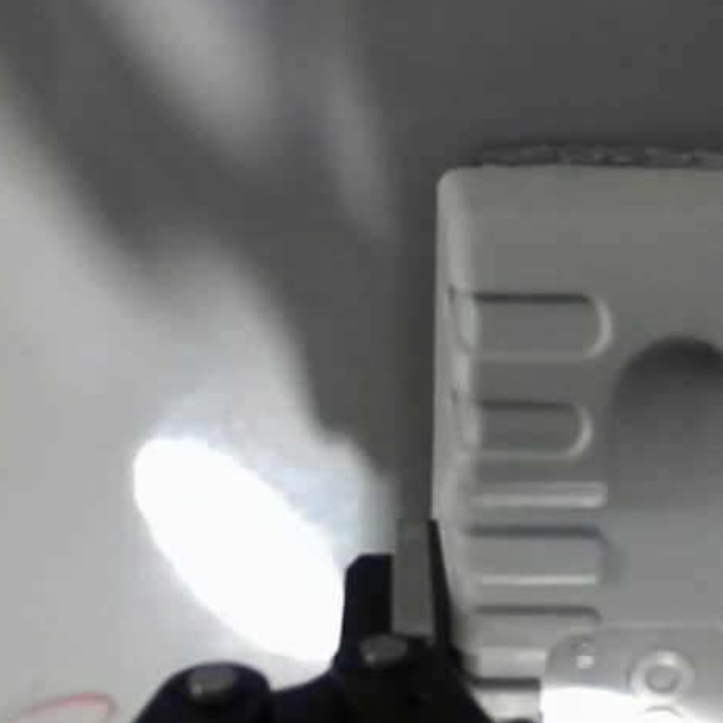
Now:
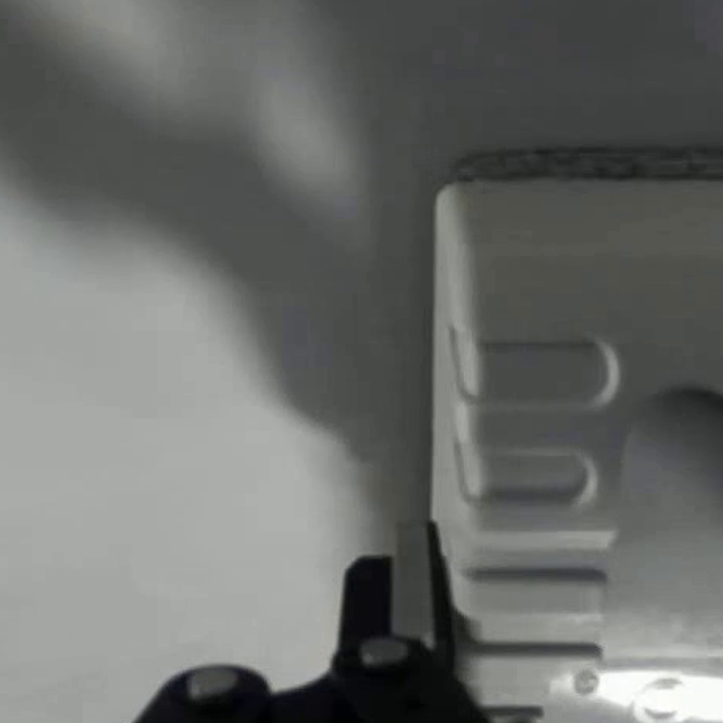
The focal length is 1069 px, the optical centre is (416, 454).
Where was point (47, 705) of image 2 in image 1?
out of view
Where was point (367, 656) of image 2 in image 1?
on the gripper
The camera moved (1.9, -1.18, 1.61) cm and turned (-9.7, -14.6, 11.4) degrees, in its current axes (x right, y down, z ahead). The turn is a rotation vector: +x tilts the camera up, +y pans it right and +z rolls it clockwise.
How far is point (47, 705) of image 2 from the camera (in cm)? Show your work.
Same point in image 1: out of view, so can't triangulate
Estimated depth ≈ 22.9 cm
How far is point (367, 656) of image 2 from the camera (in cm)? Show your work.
Same point in image 1: it moves with the camera, so can't triangulate
Estimated depth ≈ 12.3 cm
